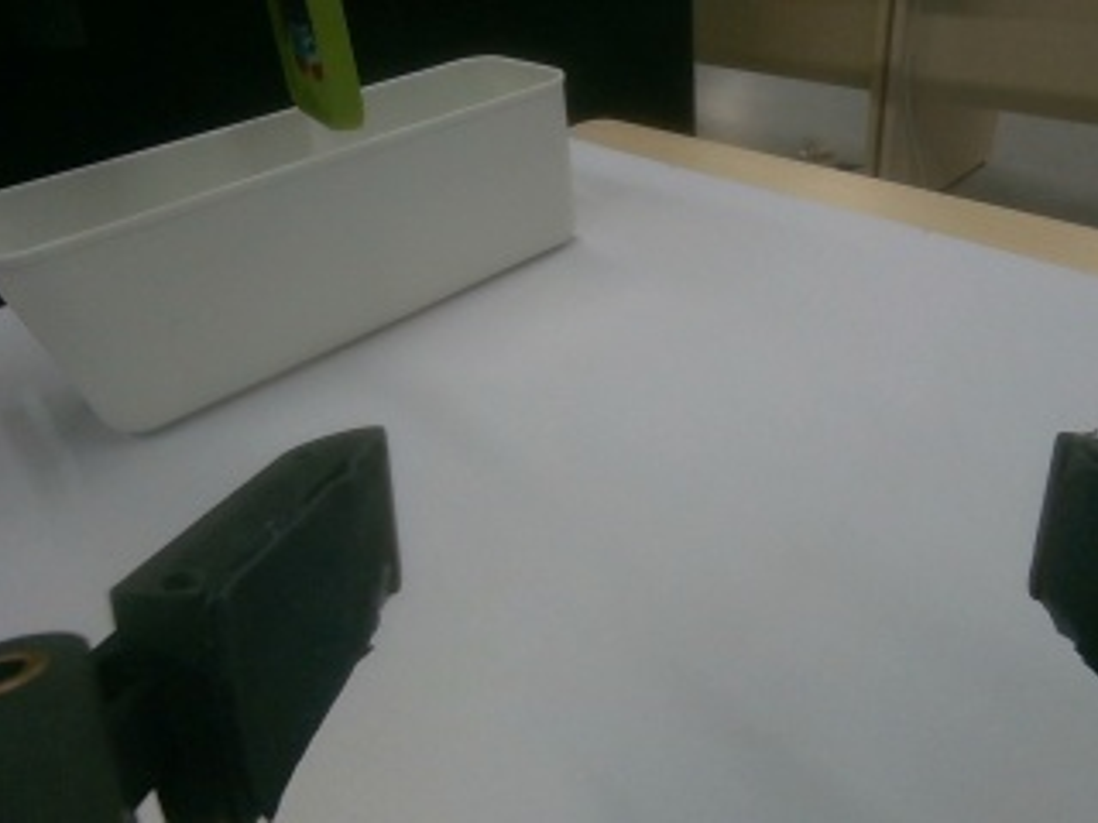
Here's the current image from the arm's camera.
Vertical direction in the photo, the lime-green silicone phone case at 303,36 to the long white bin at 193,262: down.
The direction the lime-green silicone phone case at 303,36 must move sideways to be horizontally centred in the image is right.
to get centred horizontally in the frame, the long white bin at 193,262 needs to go right.
